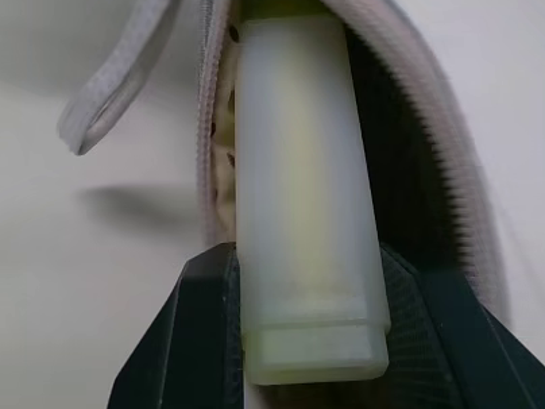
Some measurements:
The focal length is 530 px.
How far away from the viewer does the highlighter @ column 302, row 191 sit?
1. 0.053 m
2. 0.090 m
2. 0.090 m
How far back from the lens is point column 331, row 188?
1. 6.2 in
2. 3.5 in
2. 3.5 in
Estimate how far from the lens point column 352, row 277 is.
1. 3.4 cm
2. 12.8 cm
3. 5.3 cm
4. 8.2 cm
4. 8.2 cm
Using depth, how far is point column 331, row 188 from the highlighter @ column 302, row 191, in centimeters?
0.5 cm
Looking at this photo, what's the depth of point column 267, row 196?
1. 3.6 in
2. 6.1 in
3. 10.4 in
1. 3.6 in
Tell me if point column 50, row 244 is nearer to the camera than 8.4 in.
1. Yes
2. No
1. Yes
